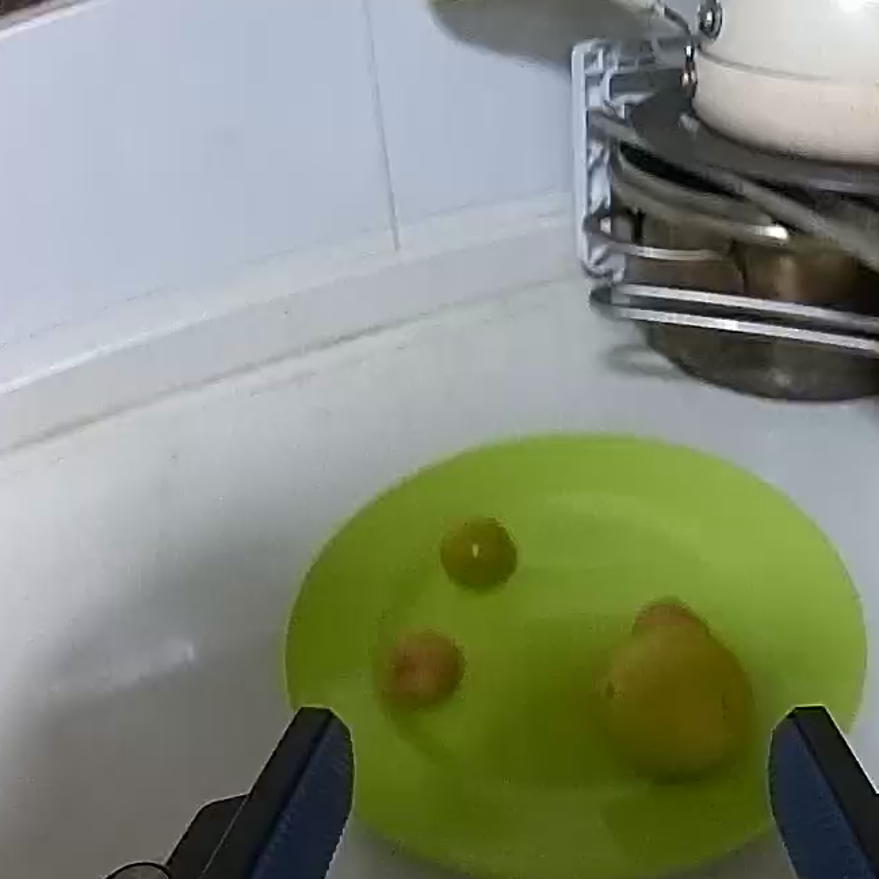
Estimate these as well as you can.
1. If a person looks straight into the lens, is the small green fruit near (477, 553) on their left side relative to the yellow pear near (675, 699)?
no
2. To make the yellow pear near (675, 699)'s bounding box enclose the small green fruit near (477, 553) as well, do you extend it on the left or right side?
left
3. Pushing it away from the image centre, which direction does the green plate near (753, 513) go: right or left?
right
